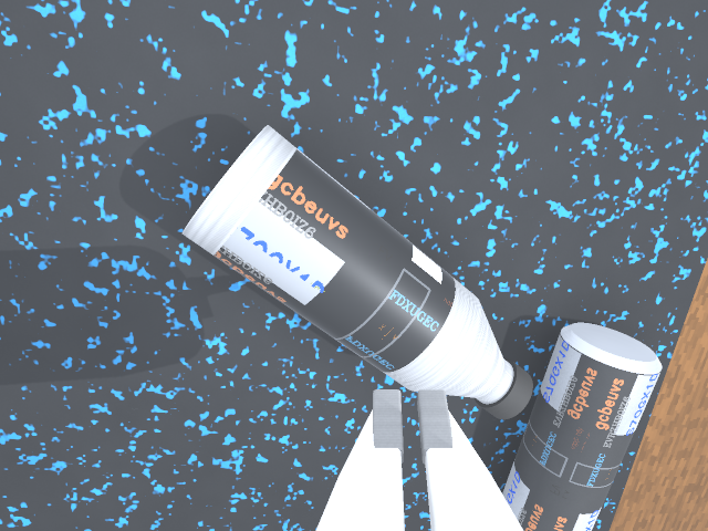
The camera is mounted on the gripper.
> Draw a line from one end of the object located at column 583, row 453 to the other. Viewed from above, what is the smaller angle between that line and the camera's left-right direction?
78°
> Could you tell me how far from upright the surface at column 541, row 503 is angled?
42°
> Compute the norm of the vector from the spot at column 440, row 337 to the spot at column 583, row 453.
11 centimeters
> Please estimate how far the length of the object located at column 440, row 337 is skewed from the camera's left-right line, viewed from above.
40°
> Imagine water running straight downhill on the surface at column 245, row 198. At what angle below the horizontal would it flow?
9°
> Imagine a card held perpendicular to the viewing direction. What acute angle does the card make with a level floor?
19°
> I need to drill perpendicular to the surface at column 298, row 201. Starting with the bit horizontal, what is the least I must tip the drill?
58°
